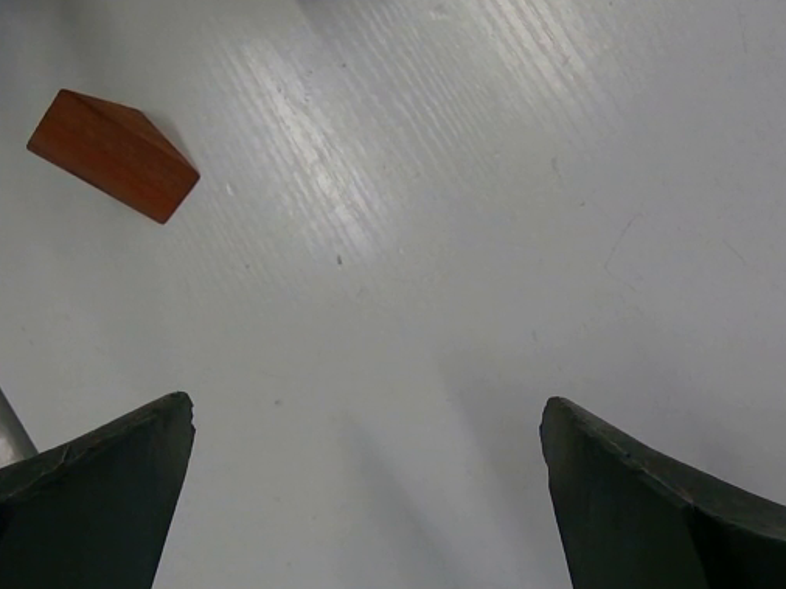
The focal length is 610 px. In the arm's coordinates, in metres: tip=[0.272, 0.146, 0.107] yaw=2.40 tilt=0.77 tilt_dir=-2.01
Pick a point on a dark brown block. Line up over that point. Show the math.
Dark brown block: at (103, 142)
Spot straight below the gripper: (443, 346)
Gap right in the picture ~ -0.130 m
Gap up in the picture ~ 0.080 m
Picture right, in the arm's axes = (cos(yaw), sin(yaw)) = (cos(2.40), sin(2.40)) = (-0.737, 0.675)
Picture up, in the arm's axes = (-sin(yaw), cos(yaw)) = (-0.675, -0.737)
Move = gap right * picture right + gap up * picture up = -0.130 * (-0.737, 0.675) + 0.080 * (-0.675, -0.737) = (0.042, -0.147) m
Goal = tip + move = (0.272, 0.146) + (0.042, -0.147) = (0.314, -0.001) m
Distance to move = sqrt(0.042**2 + (-0.147)**2) = 0.153 m
Already lined up (within 0.02 m)? 0.153 >= 0.02, so no
